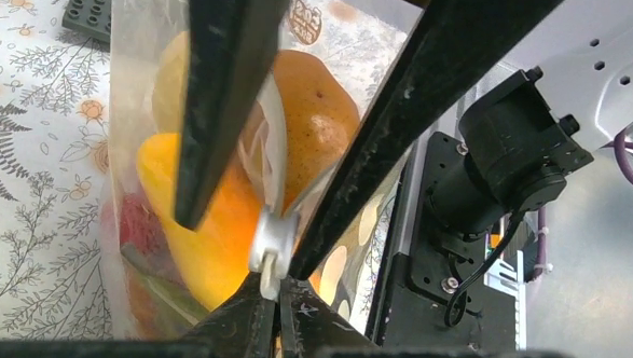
please estimate depth for the point at (332, 220)
(Unit: inches) A rough figure will do. Use a full sentence.

The point at (332, 220) has a depth from the camera of 4 inches.

Give me the direct distance from the point at (52, 312) to the point at (59, 82). (Unit: inches) A rough figure will do. Use a full sentence.

The segment joining the point at (52, 312) and the point at (59, 82) has a length of 8 inches.

Need depth of the point at (262, 274) from the camera. (Unit: inches) A rough figure will do. Use a full sentence.

The point at (262, 274) appears at a camera distance of 5 inches.

Distance between the point at (406, 118) and the point at (537, 150) please
(Unit: inches) A rough figure will do. Use a full sentence.

The direct distance between the point at (406, 118) and the point at (537, 150) works out to 11 inches.

how far away is the point at (59, 82) from the camera in this shot
(Unit: inches) A rough figure will do. Use a full sentence.

By my estimate, the point at (59, 82) is 15 inches from the camera.

